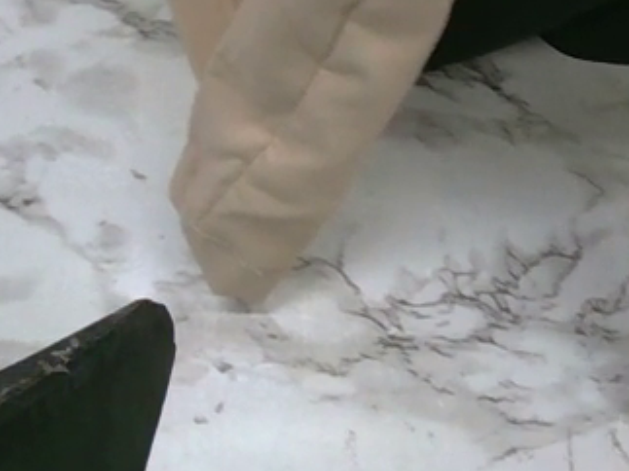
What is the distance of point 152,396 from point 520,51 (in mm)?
252

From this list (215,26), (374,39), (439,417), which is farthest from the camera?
(215,26)

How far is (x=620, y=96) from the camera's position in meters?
0.340

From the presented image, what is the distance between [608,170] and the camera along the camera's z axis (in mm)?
333

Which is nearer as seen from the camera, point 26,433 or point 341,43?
point 26,433

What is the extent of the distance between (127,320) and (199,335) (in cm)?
19.0

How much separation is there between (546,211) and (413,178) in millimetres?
55

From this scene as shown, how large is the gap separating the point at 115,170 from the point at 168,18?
67 millimetres

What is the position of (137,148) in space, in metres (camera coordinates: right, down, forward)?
(-0.067, -0.034, 0.344)

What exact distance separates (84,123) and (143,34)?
0.143 ft

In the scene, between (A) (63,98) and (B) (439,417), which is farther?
(A) (63,98)

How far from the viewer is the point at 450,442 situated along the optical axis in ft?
1.023

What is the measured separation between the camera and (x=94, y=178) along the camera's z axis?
342 mm

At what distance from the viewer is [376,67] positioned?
8.55 inches

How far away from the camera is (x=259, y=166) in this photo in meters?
0.261

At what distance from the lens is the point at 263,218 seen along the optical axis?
0.897 ft

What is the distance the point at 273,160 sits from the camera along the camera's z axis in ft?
0.841

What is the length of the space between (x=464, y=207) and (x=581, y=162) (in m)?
0.053

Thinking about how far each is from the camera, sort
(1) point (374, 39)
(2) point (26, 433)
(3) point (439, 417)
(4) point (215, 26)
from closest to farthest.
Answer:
(2) point (26, 433) < (1) point (374, 39) < (3) point (439, 417) < (4) point (215, 26)

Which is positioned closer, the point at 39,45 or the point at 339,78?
the point at 339,78

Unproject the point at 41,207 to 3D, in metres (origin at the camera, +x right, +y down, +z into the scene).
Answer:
(-0.100, -0.011, 0.340)

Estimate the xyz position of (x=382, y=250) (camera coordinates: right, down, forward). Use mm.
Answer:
(28, 6, 330)

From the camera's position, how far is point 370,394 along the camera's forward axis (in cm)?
31.8
